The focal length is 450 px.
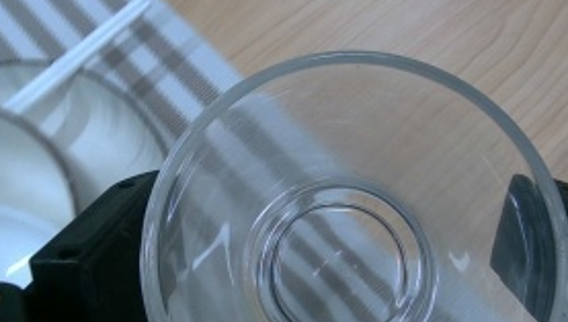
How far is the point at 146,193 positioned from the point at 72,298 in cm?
2.6

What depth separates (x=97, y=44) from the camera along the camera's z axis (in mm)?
223

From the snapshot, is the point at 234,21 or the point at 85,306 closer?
the point at 85,306

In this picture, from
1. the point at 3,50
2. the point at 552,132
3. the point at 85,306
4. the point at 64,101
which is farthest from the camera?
the point at 3,50

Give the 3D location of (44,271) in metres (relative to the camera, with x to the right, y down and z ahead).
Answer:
(-0.036, 0.017, 0.068)

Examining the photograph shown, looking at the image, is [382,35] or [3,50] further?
[3,50]

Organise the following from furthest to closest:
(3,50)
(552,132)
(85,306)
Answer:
(3,50) > (552,132) > (85,306)

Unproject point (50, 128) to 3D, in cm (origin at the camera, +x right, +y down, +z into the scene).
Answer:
(-12.3, -1.7, 23.9)

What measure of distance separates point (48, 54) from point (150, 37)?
0.064 meters

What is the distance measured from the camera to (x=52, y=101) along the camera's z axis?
0.237 meters

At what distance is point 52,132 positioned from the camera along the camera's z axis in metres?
0.239

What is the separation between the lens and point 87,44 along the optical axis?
0.222 m

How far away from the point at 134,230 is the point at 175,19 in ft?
0.673

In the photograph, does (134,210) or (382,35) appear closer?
(134,210)

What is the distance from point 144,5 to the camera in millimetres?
225

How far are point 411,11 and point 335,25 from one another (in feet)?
0.136

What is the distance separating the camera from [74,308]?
0.227 feet

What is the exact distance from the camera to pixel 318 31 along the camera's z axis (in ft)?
0.808

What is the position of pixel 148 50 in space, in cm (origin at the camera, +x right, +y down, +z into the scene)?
(-7.7, -6.3, 25.9)

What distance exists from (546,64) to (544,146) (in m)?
0.043

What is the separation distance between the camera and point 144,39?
0.855ft

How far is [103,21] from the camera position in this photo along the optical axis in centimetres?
26.9
